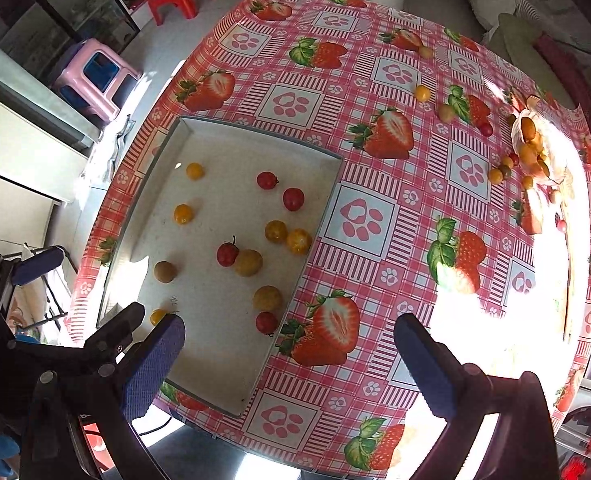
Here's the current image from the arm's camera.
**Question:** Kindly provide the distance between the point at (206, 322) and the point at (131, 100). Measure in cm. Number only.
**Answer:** 144.3

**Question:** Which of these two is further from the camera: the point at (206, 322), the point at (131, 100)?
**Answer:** point at (131, 100)

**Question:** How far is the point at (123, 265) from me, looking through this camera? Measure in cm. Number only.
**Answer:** 25.6

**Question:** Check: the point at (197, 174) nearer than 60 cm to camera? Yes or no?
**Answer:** Yes.

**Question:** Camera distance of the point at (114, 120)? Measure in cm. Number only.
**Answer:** 100.4

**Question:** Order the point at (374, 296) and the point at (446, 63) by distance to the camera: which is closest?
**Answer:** point at (374, 296)

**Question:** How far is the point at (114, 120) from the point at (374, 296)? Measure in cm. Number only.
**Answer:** 151.8

